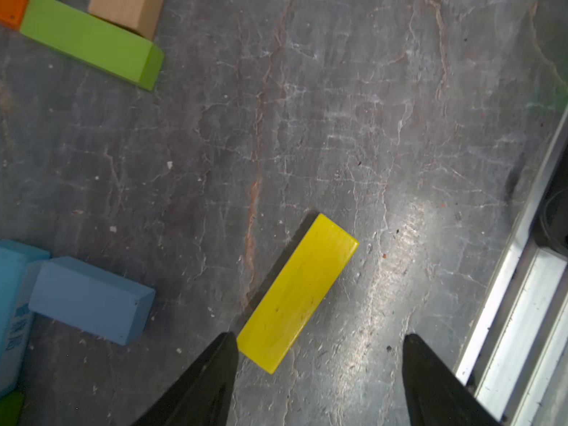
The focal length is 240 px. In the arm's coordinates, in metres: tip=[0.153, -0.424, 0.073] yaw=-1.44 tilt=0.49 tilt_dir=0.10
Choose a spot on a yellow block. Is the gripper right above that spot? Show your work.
Yellow block: pixel (297, 293)
Going straight down, the gripper lands at: (316, 305)
Offset right in the picture ≈ -0.010 m
Offset up in the picture ≈ 0.006 m
Picture right, in the arm's axes = (cos(yaw), sin(yaw)) = (cos(-1.44), sin(-1.44)) = (0.130, -0.991)
Picture up, in the arm's axes = (-sin(yaw), cos(yaw)) = (0.991, 0.130)
Move = offset right · picture right + offset up · picture up = -0.010 · (0.130, -0.991) + 0.006 · (0.991, 0.130) = (0.005, 0.011) m
New position = tip + move = (0.153, -0.424) + (0.005, 0.011) = (0.158, -0.413) m
Distance to move = √(0.005² + 0.011²) = 0.012 m
Lined up (within 0.02 m)? 0.012 < 0.02, so yes
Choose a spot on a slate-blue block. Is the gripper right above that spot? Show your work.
Slate-blue block: pixel (90, 298)
Going straight down, the gripper lands at: (316, 305)
Offset right in the picture ≈ -0.130 m
Offset up in the picture ≈ 0.004 m
Picture right, in the arm's axes = (cos(yaw), sin(yaw)) = (cos(-1.44), sin(-1.44)) = (0.130, -0.991)
Picture up, in the arm's axes = (-sin(yaw), cos(yaw)) = (0.991, 0.130)
Move = offset right · picture right + offset up · picture up = -0.130 · (0.130, -0.991) + 0.004 · (0.991, 0.130) = (-0.013, 0.129) m
New position = tip + move = (0.153, -0.424) + (-0.013, 0.129) = (0.140, -0.295) m
Distance to move = √((-0.013)² + 0.129²) = 0.130 m
Lined up (within 0.02 m)? 0.130 ≥ 0.02, so no
